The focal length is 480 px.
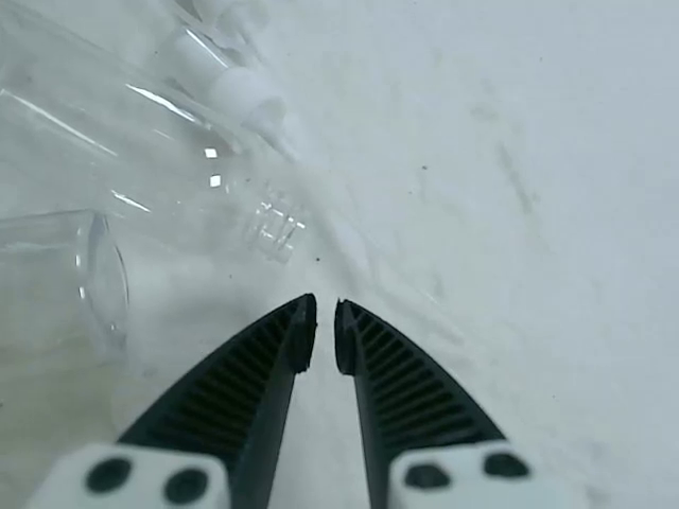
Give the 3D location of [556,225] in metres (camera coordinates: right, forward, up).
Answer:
(0.083, 0.192, 0.012)

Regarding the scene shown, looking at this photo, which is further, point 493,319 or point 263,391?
point 493,319

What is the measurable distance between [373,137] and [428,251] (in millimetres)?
50

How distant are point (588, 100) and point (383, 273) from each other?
128 millimetres

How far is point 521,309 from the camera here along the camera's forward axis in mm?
179

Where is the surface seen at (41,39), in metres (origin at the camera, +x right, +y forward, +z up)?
(-0.110, 0.171, 0.077)

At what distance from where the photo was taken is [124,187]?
0.162 metres

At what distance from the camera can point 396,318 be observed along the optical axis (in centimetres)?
16.8

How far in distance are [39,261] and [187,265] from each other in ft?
0.143

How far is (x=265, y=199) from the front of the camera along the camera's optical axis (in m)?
0.171

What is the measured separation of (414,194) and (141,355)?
0.110 metres

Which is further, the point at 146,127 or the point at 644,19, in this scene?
the point at 644,19

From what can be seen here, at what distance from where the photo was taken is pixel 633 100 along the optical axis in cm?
22.0

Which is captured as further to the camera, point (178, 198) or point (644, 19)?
point (644, 19)

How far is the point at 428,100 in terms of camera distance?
19.7 cm

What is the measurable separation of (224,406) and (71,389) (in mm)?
78

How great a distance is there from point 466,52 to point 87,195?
0.161 meters

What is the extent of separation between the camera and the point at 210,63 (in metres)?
0.177

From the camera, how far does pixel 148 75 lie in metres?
0.175

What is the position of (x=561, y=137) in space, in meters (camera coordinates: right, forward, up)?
(0.091, 0.205, 0.050)

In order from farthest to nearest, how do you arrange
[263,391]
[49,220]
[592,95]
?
[592,95] → [49,220] → [263,391]

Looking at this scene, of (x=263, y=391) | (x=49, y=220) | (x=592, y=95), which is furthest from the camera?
(x=592, y=95)

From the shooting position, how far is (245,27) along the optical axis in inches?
7.45
